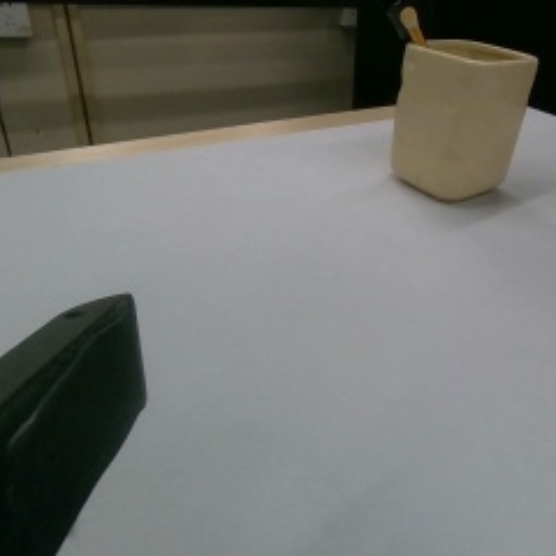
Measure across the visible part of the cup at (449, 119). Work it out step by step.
Physical size ≈ 9.8 cm
Opposite edges: (397, 108), (517, 134)
Apparent size = √((517 - 397)² + (134 - 108)²) = 123 px
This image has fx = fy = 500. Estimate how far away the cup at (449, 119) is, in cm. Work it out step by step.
Distance = focal length · physical size / apparent size = 500 · 9.8 / 123 = 39.8 cm
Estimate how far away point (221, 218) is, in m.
0.36
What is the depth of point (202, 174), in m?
0.42
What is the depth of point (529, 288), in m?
0.32
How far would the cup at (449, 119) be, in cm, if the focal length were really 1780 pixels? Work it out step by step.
Distance = focal length · physical size / apparent size = 1780 · 9.8 / 123 = 141.8 cm
